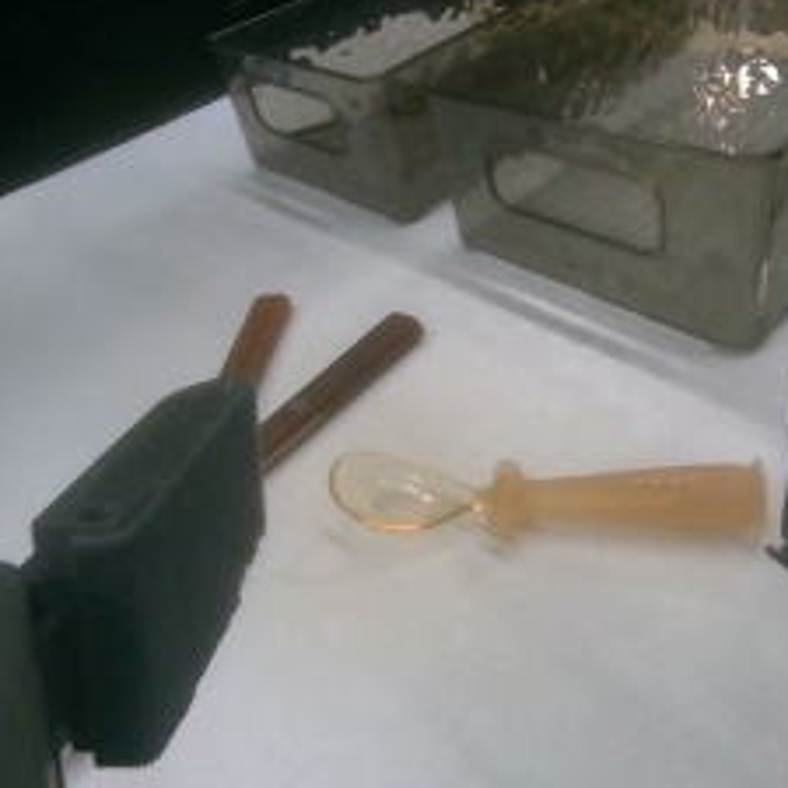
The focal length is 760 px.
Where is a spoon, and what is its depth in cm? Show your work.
Position in the image: (397, 495)
Edges: (333, 492), (761, 504)
Span in the image = sqrt((761 - 333)**2 + (504 - 492)**2) = 428 px
Real span ~ 13.5 cm
Distance from the camera = focal length * real span / span in the image = 760 * 13.5 / 428 = 24.0 cm
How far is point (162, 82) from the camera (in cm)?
103.3
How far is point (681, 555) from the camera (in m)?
0.22
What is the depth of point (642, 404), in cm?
26.4
